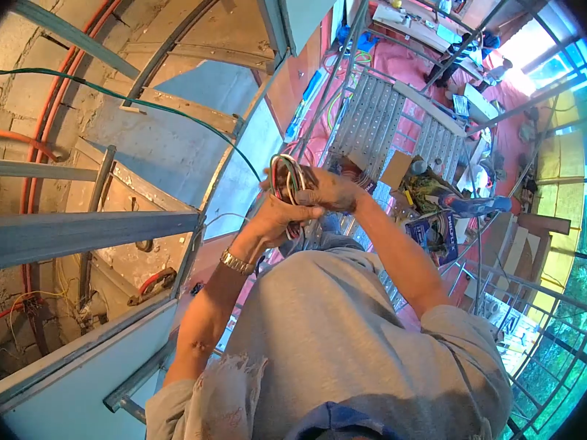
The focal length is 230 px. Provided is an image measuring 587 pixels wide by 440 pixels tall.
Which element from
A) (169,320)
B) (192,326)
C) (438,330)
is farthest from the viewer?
(169,320)

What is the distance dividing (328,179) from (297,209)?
3.04 inches

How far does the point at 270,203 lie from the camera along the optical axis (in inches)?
14.93

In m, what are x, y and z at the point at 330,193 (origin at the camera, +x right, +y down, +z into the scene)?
(0.060, -0.043, 0.365)

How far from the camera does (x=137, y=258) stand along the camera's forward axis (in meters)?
0.58

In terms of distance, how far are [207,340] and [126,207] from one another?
1.667ft

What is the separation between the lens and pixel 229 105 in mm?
1582

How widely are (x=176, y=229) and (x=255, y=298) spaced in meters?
0.24

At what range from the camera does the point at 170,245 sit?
1.872 feet

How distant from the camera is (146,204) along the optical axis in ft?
1.87

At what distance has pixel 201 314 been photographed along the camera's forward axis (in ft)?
1.16

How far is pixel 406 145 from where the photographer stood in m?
4.14

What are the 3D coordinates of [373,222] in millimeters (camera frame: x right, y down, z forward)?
(145, 5, 394)

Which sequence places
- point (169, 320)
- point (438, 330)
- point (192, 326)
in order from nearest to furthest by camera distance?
point (438, 330), point (192, 326), point (169, 320)

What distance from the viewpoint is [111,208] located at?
1.931 ft

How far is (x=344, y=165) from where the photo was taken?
143.9 cm

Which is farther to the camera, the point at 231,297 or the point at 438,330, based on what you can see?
the point at 231,297

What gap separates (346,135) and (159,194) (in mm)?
1313

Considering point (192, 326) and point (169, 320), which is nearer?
point (192, 326)

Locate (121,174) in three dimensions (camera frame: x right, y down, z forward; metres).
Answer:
(-0.566, -0.150, 0.573)

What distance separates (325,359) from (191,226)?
1.426 ft

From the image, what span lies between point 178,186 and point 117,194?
101.2cm
